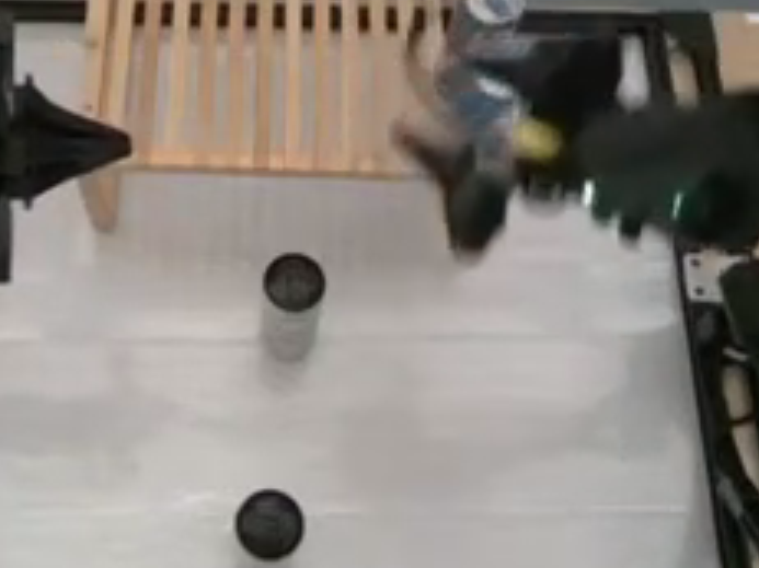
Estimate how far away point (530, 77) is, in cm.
59.6
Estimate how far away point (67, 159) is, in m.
0.671
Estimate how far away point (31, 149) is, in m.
0.649
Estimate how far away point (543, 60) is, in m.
0.597
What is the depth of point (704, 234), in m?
0.586
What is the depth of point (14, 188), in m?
0.657
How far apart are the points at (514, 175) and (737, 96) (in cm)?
13.4
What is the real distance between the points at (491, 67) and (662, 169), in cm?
20.8
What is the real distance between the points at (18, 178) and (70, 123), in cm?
5.4
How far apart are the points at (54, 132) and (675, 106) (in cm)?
38.0
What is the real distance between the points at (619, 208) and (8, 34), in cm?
39.7
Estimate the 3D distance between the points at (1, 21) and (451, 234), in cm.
32.1
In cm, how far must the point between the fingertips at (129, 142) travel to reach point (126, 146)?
0.9
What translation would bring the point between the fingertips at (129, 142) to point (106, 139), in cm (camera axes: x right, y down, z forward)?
-1.4, -0.2, -1.1
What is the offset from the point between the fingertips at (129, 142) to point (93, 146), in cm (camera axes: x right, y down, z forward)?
-2.1, 0.3, -1.8
